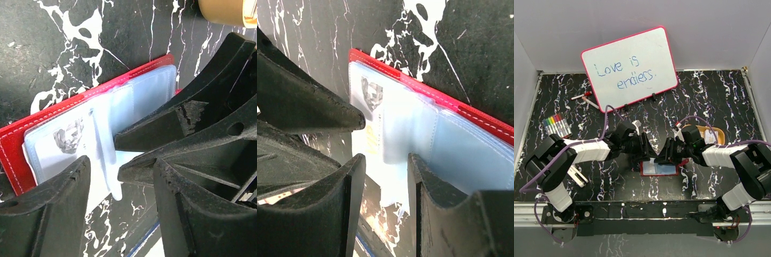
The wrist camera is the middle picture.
Is the robot's tool lined up with the glare-washed whitish sheet at x=383, y=185, allowing 0.8 in of error? Answer yes or no.
no
Depth to the glare-washed whitish sheet at x=383, y=185, please. [inches] A rough figure will do.
7
